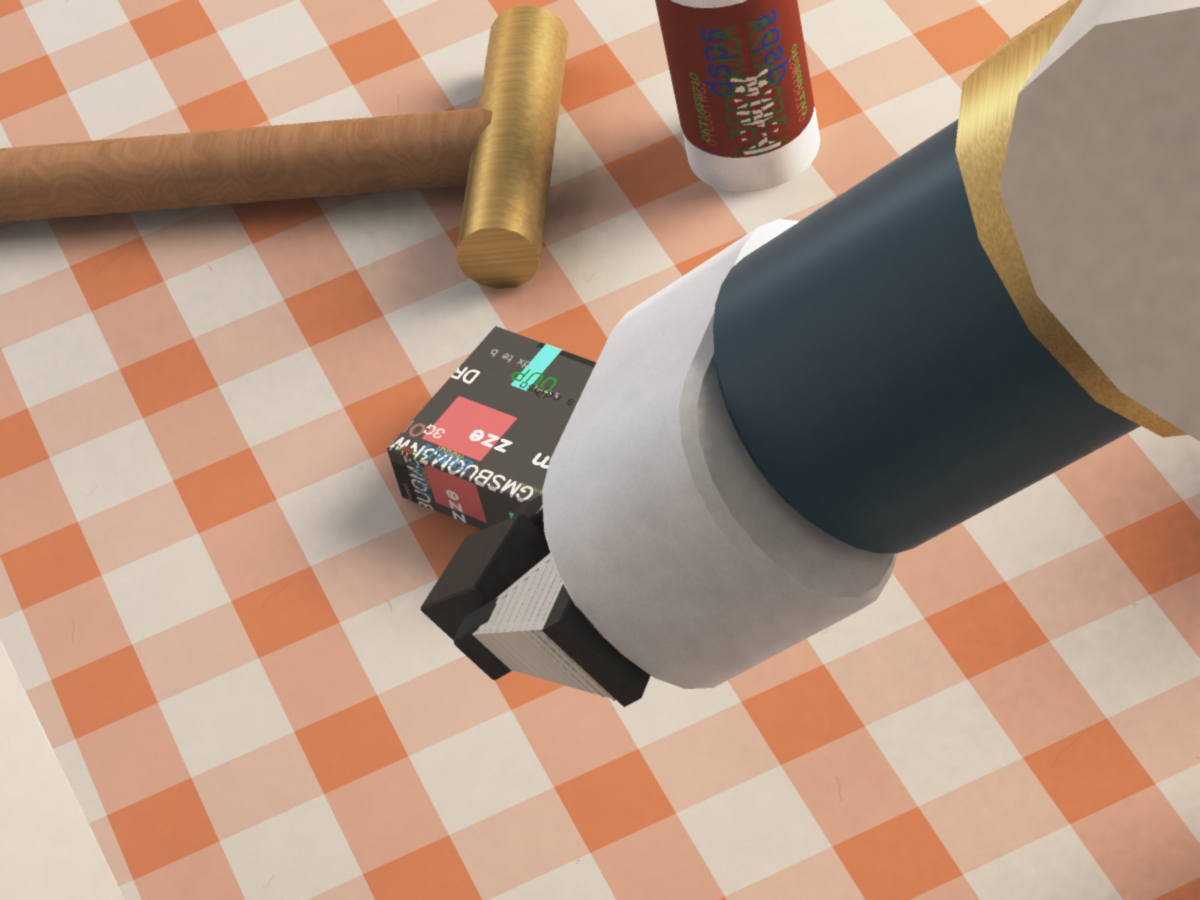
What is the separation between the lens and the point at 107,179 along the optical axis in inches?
42.02

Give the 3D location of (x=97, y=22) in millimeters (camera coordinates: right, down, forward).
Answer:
(-182, -155, 1163)

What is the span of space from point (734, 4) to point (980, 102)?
1.421 feet

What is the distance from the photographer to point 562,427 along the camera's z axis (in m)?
0.947

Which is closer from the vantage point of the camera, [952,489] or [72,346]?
[952,489]

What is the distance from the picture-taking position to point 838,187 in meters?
1.032

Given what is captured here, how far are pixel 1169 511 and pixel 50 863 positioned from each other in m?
0.331

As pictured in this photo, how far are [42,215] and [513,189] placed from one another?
171mm

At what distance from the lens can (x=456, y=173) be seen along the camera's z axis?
1.050m

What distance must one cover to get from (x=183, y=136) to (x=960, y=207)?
550mm

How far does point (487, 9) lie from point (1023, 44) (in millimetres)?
588

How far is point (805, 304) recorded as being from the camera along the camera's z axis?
58.5 centimetres

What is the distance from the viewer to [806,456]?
589mm

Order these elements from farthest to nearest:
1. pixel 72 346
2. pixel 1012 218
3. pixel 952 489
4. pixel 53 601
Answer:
pixel 72 346 → pixel 53 601 → pixel 952 489 → pixel 1012 218

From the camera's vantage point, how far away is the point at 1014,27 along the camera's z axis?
1072mm

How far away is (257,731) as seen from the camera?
917mm

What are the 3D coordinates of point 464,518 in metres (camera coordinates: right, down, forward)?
(-0.040, 0.020, 0.956)

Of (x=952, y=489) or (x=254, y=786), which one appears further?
(x=254, y=786)

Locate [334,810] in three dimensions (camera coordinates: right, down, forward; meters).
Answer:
(-0.074, 0.100, 0.892)

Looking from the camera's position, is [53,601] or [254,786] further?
[53,601]

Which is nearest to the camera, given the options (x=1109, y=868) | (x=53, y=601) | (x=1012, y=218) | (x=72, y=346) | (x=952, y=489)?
(x=1012, y=218)

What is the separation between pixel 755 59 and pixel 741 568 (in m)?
0.434

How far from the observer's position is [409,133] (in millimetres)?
1050
